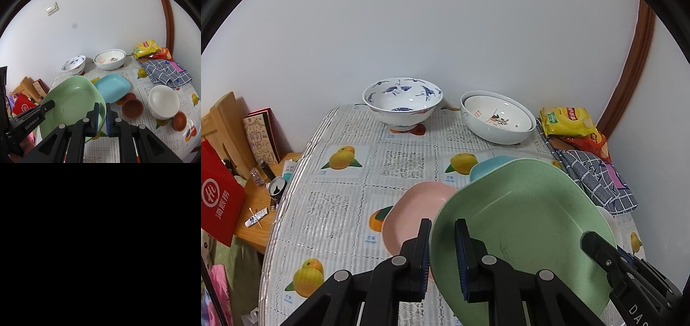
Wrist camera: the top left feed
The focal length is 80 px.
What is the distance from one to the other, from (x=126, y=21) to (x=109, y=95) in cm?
48.0

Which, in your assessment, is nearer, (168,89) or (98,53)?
(168,89)

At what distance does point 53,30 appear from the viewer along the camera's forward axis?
36.3 cm

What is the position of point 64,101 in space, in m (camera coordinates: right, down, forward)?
(-0.087, 0.036, 0.158)

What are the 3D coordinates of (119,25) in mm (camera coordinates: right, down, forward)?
(112, -388, 384)

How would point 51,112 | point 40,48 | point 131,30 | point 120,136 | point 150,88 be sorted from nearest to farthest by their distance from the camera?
1. point 120,136
2. point 51,112
3. point 150,88
4. point 131,30
5. point 40,48

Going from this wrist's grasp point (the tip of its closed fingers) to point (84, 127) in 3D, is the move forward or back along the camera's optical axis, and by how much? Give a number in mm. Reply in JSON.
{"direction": "back", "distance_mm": 64}

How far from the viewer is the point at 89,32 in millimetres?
418

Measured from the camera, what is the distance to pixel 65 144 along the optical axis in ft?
0.159

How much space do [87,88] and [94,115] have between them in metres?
0.079

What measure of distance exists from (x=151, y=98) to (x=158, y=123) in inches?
3.80

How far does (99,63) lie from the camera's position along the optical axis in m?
0.387

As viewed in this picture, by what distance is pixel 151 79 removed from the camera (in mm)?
307

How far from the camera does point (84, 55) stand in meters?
0.530

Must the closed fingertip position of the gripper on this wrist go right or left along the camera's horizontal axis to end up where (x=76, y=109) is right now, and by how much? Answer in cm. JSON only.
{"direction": "left", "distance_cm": 5.1}

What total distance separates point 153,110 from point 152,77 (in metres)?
0.178

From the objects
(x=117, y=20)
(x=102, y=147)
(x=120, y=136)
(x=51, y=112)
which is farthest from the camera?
(x=117, y=20)

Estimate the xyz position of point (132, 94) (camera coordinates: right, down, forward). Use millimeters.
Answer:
(124, 36, 296)

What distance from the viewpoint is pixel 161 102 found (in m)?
0.231

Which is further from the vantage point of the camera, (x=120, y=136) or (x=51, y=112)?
(x=51, y=112)

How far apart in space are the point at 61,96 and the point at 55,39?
50.6 centimetres

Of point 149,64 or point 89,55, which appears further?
point 89,55

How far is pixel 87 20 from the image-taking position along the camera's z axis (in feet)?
1.157

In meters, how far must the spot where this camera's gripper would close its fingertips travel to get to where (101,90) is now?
0.210

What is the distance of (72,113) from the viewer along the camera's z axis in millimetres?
139

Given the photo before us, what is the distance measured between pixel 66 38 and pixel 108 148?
638 millimetres

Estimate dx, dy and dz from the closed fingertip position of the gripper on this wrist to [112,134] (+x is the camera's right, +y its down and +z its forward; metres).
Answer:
(0.009, 0.010, -0.066)
